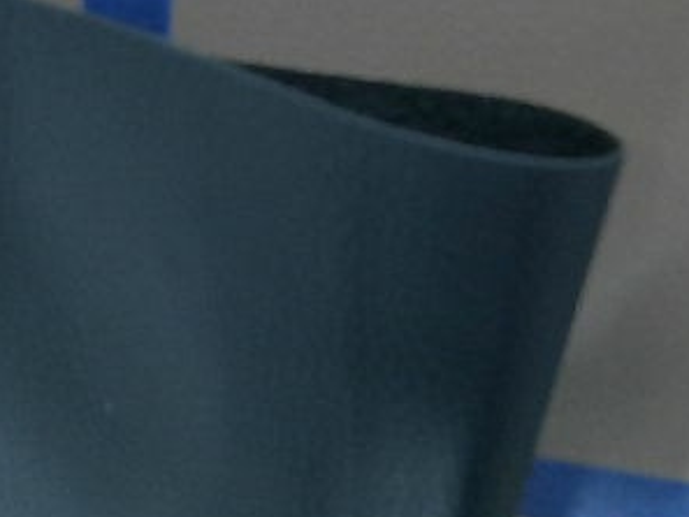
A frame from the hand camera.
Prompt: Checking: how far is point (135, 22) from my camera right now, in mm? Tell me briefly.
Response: The range from the camera to point (135, 22) is 118 mm.

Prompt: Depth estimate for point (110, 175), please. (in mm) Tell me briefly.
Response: The estimated depth of point (110, 175) from the camera is 119 mm.

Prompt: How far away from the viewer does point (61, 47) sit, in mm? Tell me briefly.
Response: Point (61, 47) appears at a camera distance of 114 mm.

